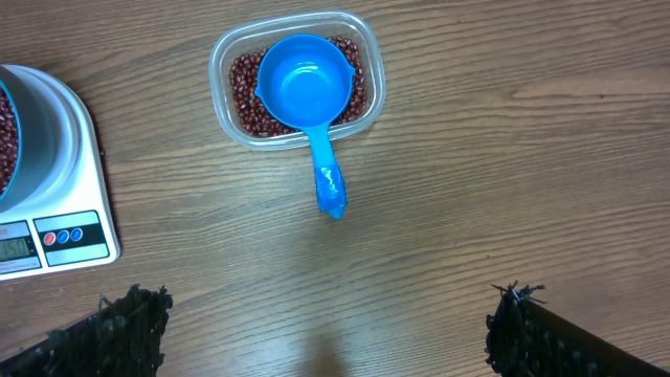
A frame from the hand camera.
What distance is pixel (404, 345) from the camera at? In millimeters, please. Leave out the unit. 409
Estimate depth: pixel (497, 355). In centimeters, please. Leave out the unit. 9.7
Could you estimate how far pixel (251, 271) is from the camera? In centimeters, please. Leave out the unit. 39.5
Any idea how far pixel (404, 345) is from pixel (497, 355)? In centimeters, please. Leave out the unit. 34.5
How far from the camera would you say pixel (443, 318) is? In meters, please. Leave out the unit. 0.409
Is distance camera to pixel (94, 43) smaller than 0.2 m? no
